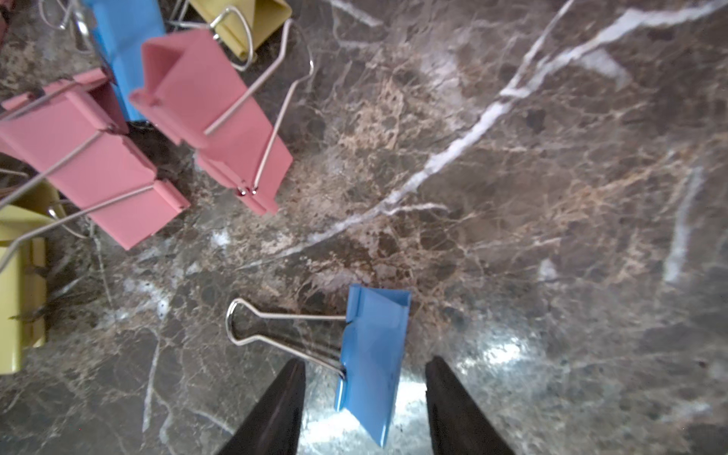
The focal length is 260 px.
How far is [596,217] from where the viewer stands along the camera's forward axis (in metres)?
0.101

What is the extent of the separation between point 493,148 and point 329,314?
9.5 centimetres

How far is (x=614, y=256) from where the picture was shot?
101 millimetres

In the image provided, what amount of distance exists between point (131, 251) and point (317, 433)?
4.64 inches

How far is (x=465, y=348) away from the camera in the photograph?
109 millimetres

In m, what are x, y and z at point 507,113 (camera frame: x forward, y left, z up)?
(0.101, -0.058, 0.042)

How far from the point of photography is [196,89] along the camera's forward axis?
6.6 centimetres

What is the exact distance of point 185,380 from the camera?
12.2 cm

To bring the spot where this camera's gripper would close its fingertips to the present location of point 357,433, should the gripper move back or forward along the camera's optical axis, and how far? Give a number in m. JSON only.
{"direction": "forward", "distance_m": 0.020}

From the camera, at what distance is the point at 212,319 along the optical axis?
0.390 ft

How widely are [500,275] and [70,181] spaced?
16.7 centimetres

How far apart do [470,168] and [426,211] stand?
24 mm

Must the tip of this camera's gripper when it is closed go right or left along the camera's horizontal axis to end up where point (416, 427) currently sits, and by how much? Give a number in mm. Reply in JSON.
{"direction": "right", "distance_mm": 24}

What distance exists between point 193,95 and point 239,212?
56 millimetres

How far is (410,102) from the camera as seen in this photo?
0.343 ft

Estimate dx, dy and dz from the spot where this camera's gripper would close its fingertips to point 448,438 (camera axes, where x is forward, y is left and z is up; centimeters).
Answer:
(-2.0, -2.5, -0.7)

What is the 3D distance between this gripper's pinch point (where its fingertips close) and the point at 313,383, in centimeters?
3.4

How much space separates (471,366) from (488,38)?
0.125 meters

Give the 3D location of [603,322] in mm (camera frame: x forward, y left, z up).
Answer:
(103, -98, -36)

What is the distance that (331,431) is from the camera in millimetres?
116

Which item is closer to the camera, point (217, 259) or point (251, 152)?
point (251, 152)

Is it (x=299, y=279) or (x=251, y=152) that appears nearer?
(x=251, y=152)

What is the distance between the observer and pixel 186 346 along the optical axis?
0.121 metres

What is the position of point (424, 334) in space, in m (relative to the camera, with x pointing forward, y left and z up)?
(0.110, -0.027, -0.043)
